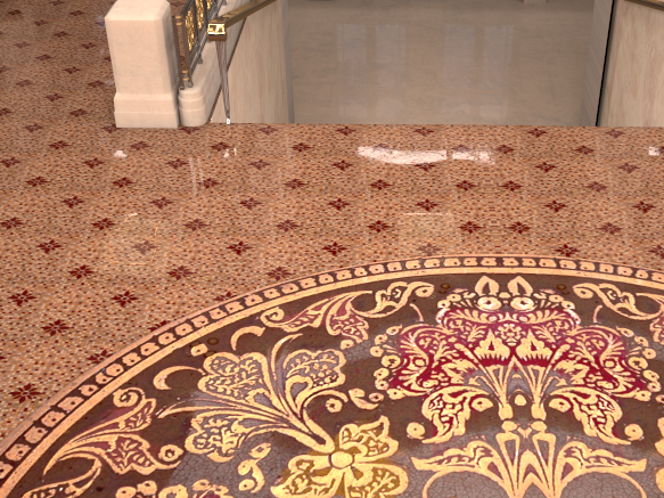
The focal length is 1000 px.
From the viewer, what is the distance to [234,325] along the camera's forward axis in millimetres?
5428

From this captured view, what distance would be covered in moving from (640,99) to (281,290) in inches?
250

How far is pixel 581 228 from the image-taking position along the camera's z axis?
6.17m

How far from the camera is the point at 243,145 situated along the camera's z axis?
285 inches

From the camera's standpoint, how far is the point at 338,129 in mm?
7441

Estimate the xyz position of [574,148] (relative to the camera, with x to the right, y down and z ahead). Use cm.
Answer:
(172, -71, 710)

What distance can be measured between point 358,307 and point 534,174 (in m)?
1.93

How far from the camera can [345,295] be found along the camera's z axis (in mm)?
5634

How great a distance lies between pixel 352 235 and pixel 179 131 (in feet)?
6.34

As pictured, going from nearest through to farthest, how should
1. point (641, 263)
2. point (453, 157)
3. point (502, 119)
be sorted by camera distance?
1. point (641, 263)
2. point (453, 157)
3. point (502, 119)

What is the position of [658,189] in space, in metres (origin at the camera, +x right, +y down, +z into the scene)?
(2.16, -0.39, 6.57)

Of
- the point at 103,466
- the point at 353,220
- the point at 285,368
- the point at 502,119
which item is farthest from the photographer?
the point at 502,119

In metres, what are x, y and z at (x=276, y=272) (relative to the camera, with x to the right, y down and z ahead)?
(-0.32, 0.14, 5.84)

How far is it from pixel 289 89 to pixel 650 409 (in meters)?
9.37

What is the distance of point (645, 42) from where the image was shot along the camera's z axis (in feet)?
34.5

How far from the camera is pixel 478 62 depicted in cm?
1643

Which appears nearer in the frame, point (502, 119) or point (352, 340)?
point (352, 340)

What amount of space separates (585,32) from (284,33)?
6978mm

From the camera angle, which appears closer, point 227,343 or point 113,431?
point 113,431

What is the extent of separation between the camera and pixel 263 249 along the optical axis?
19.9 feet

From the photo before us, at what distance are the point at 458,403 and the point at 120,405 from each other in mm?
1640

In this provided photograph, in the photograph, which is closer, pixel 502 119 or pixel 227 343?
pixel 227 343

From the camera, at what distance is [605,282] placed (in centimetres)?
568
